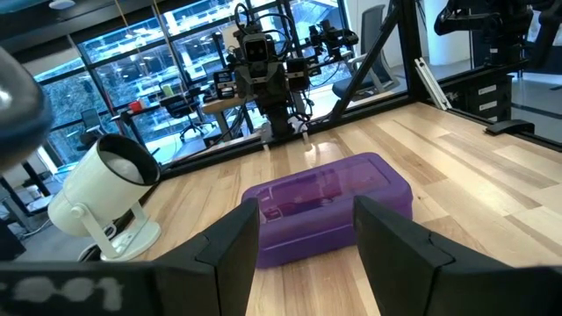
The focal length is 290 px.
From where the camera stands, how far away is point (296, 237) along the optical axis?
32.8 cm

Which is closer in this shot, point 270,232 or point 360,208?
point 360,208

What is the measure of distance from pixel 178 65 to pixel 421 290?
4.177 meters

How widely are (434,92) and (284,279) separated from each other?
58.4cm

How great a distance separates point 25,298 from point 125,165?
49.2cm

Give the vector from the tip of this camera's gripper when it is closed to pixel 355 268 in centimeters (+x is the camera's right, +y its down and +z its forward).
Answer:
(6.9, 9.8, 19.8)

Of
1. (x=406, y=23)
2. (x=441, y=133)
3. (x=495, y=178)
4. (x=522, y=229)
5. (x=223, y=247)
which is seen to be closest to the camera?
(x=223, y=247)

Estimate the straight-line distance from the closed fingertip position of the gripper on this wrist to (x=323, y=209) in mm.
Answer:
229

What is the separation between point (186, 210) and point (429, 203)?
0.426m

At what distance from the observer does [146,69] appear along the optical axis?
3807 millimetres

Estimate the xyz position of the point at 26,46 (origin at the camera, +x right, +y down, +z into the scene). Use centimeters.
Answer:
(-323.5, -143.4, 356.3)

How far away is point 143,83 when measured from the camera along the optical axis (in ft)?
12.641

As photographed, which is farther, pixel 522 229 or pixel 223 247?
pixel 522 229

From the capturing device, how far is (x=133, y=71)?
3809 millimetres

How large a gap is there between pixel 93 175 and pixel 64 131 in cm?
459.6

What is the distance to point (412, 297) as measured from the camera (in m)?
0.068

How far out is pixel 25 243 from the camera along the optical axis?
3207 mm

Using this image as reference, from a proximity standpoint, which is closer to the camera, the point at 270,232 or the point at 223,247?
the point at 223,247

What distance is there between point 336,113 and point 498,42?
0.427m

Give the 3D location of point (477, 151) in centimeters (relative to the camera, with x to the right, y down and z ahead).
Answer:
(30.5, -1.4, 44.2)

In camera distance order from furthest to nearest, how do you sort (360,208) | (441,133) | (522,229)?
(441,133), (522,229), (360,208)

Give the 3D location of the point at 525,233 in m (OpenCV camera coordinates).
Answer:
(0.245, 0.074, 0.284)

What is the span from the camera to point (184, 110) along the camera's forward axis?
376.9 centimetres

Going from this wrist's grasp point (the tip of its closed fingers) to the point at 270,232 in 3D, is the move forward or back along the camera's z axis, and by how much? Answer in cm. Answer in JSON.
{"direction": "forward", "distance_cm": 21.8}

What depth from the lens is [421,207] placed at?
364mm

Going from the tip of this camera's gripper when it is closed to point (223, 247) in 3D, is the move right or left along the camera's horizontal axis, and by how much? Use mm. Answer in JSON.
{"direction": "left", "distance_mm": 24}

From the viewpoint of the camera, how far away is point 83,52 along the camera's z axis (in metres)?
3.696
